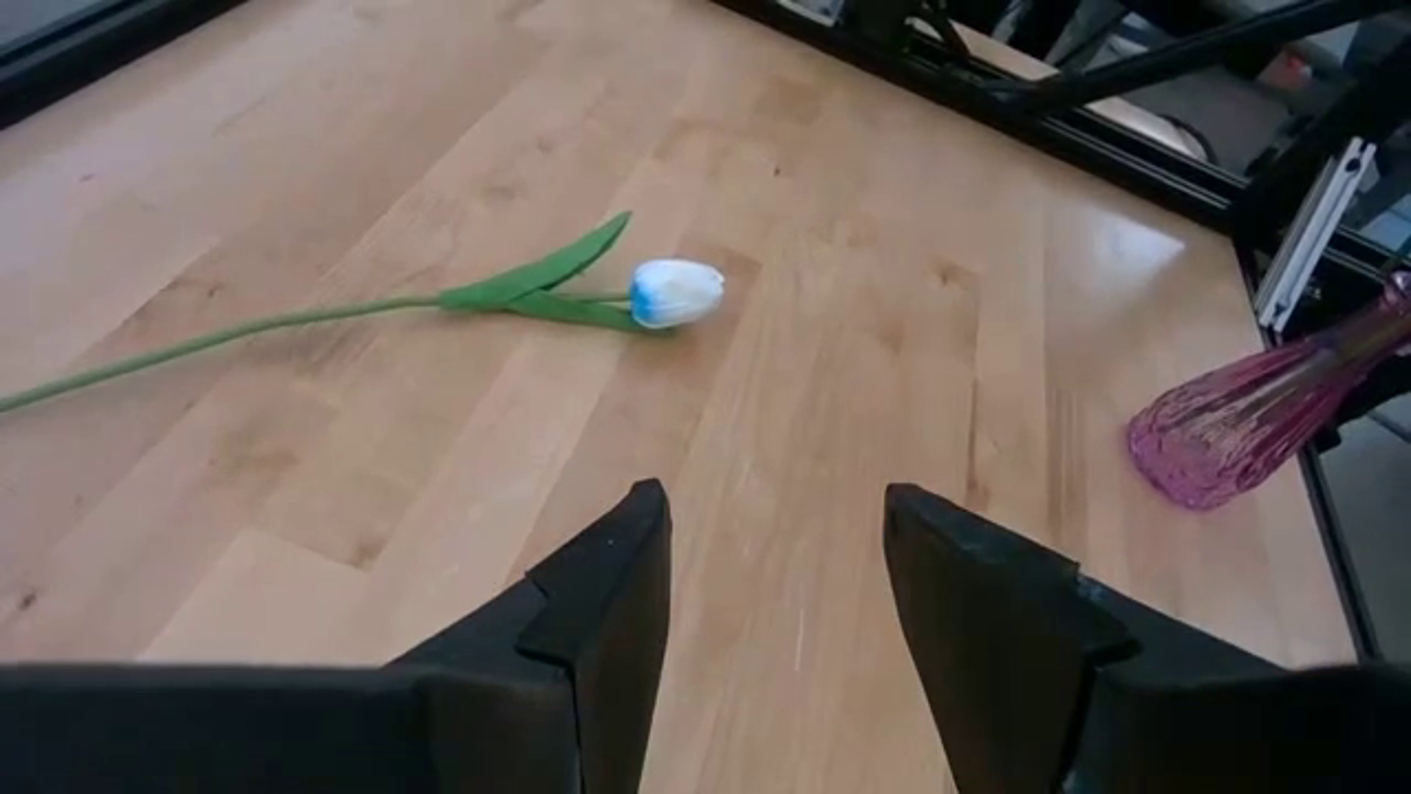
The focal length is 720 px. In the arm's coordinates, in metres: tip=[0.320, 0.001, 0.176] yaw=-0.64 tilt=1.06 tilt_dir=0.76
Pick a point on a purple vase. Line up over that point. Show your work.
Purple vase: at (1226, 426)
Going straight down, the gripper lands at: (582, 782)
Gap right in the image ≈ 0.313 m
Gap up in the image ≈ 0.178 m
Image right, in the arm's axes = (cos(yaw), sin(yaw)) = (cos(-0.64), sin(-0.64)) = (0.802, -0.597)
Image up, in the arm's axes = (-sin(yaw), cos(yaw)) = (0.597, 0.802)
Move = gap right × image right + gap up × image up = 0.313 × (0.802, -0.597) + 0.178 × (0.597, 0.802) = (0.357, -0.044) m
Goal = tip + move = (0.320, 0.001) + (0.357, -0.044) = (0.677, -0.043) m
Length of the move = √(0.357² + (-0.044)²) = 0.360 m
Lined up already (within 0.02 m)? 0.360 ≥ 0.02, so no
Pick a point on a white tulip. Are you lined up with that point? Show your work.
White tulip: at (677, 287)
Going straight down, the gripper lands at: (582, 782)
Gap right in the image ≈ 0.014 m
Gap up in the image ≈ 0.209 m
Image right, in the arm's axes = (cos(yaw), sin(yaw)) = (cos(-0.64), sin(-0.64)) = (0.802, -0.597)
Image up, in the arm's axes = (-sin(yaw), cos(yaw)) = (0.597, 0.802)
Move = gap right × image right + gap up × image up = 0.014 × (0.802, -0.597) + 0.209 × (0.597, 0.802) = (0.136, 0.159) m
Goal = tip + move = (0.320, 0.001) + (0.136, 0.159) = (0.456, 0.160) m
Length of the move = √(0.136² + 0.159²) = 0.209 m
Lined up (within 0.02 m)? 0.209 ≥ 0.02, so no
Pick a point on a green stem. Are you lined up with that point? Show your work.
Green stem: at (340, 312)
Going straight down, the gripper lands at: (582, 782)
Gap right in the image ≈ -0.133 m
Gap up in the image ≈ 0.180 m
Image right, in the arm's axes = (cos(yaw), sin(yaw)) = (cos(-0.64), sin(-0.64)) = (0.802, -0.597)
Image up, in the arm's axes = (-sin(yaw), cos(yaw)) = (0.597, 0.802)
Move = gap right × image right + gap up × image up = -0.133 × (0.802, -0.597) + 0.180 × (0.597, 0.802) = (0.001, 0.224) m
Goal = tip + move = (0.320, 0.001) + (0.001, 0.224) = (0.321, 0.225) m
Length of the move = √(0.001² + 0.224²) = 0.224 m
Lined up (within 0.02 m)? 0.224 ≥ 0.02, so no
